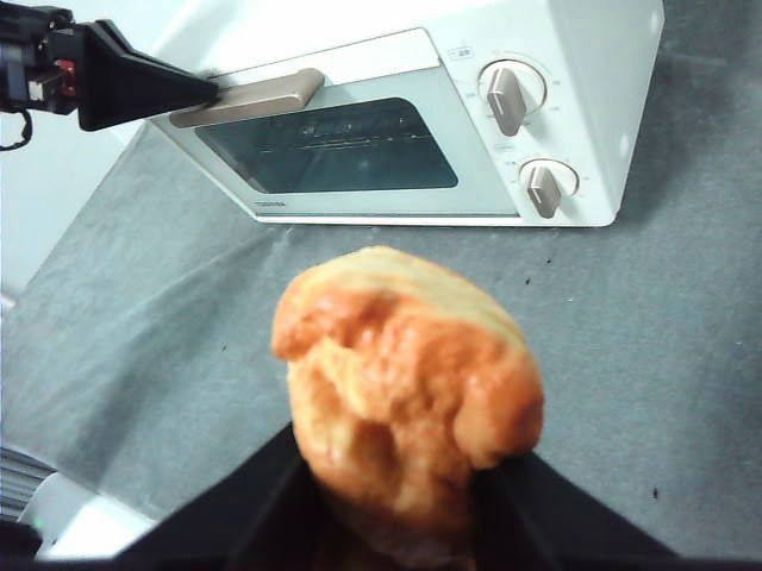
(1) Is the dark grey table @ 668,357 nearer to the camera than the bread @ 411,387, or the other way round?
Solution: The bread, by the look of it.
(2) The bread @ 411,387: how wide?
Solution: Somewhere near 4 cm.
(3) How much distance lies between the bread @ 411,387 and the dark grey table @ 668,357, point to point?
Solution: Roughly 30 cm in a straight line.
